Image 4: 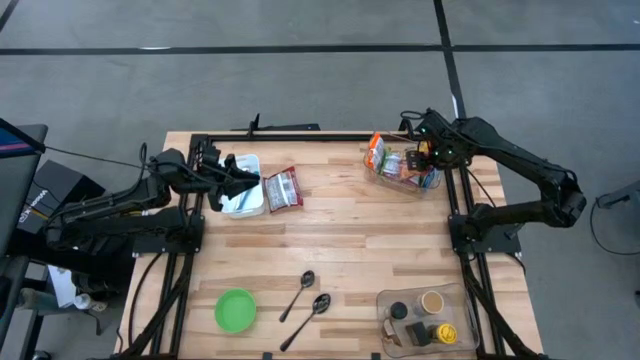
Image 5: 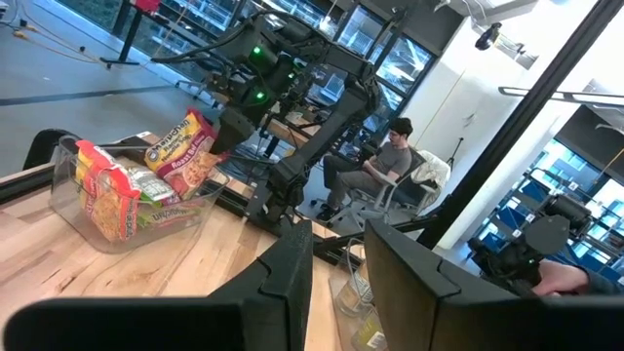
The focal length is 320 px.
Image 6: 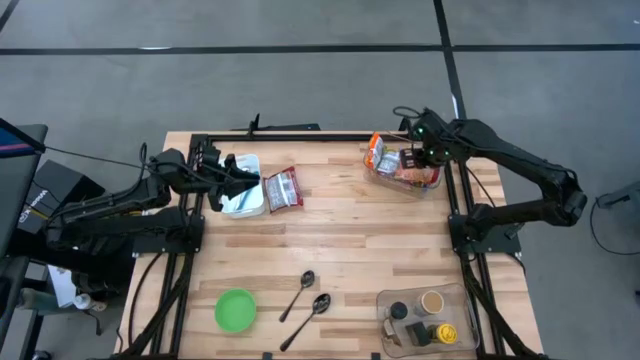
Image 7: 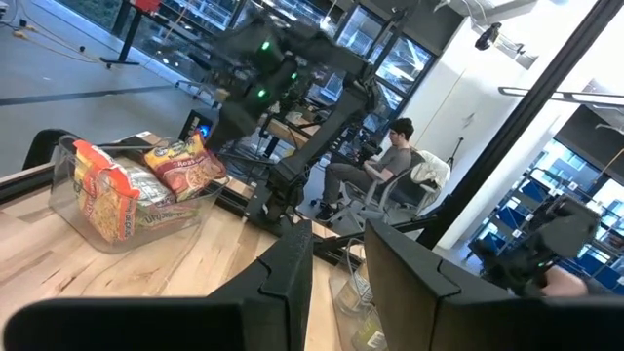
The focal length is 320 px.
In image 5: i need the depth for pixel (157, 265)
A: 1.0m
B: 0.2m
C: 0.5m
C

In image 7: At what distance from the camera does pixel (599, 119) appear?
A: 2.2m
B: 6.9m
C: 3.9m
C

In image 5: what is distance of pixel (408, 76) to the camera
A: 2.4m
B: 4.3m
B

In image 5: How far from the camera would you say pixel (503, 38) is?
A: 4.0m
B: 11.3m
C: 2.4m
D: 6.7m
A

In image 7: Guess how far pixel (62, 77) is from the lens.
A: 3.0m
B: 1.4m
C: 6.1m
A

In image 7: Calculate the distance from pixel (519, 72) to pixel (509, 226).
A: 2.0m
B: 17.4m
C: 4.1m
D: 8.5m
A

